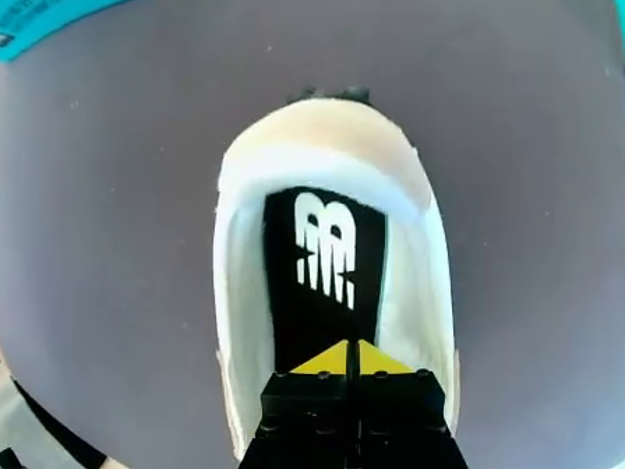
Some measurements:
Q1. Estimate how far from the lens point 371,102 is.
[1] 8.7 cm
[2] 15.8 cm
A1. [2]

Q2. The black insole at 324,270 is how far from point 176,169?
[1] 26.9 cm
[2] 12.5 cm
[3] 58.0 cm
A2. [2]

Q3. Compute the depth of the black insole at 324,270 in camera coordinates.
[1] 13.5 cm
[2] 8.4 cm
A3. [1]

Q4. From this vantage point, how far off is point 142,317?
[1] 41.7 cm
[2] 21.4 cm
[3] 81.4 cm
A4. [2]

